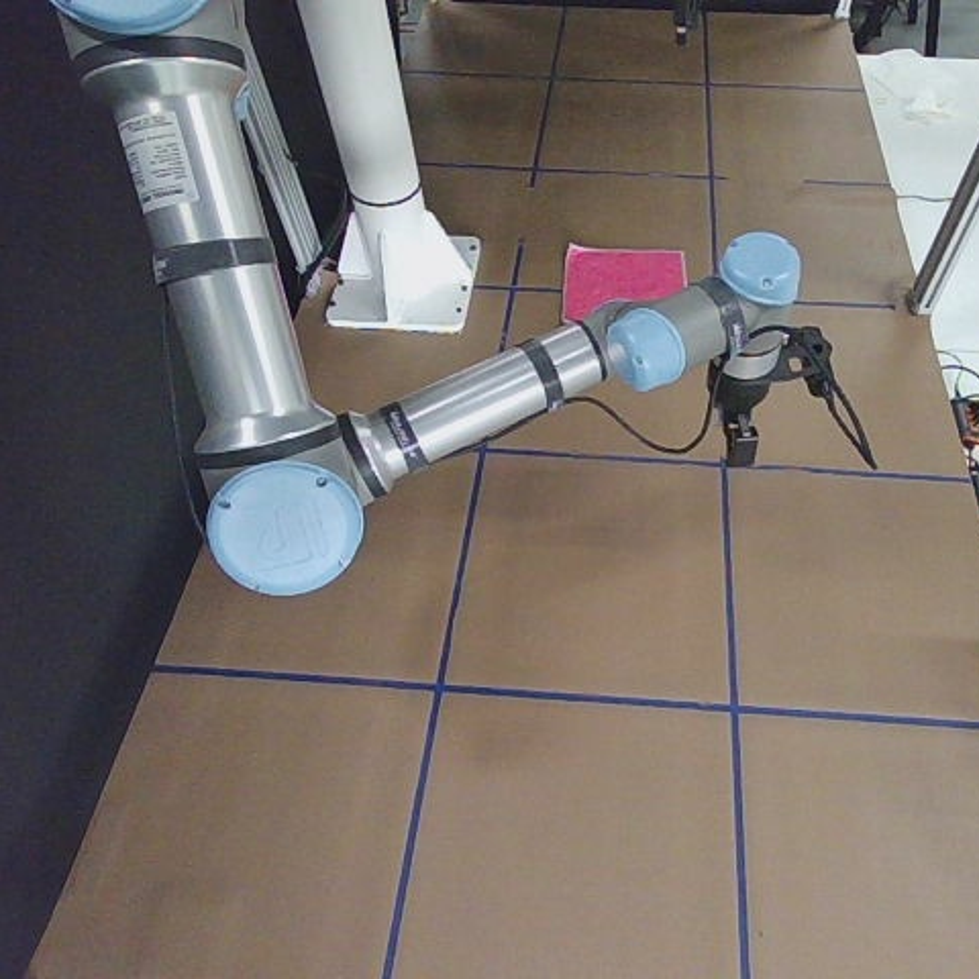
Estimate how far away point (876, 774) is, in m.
0.961
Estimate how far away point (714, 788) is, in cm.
95.2
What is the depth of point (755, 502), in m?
1.198
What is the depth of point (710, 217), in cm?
162.0
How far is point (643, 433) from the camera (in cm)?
127.4
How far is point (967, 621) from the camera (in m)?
1.082
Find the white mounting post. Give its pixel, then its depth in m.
(398, 268), 1.360 m
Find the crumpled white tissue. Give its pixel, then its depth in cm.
(918, 109), 204.0 cm
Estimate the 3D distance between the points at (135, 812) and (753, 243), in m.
0.984
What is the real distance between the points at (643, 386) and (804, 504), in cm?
56.8
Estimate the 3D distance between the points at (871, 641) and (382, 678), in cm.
68.5
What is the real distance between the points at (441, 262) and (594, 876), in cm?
106.3
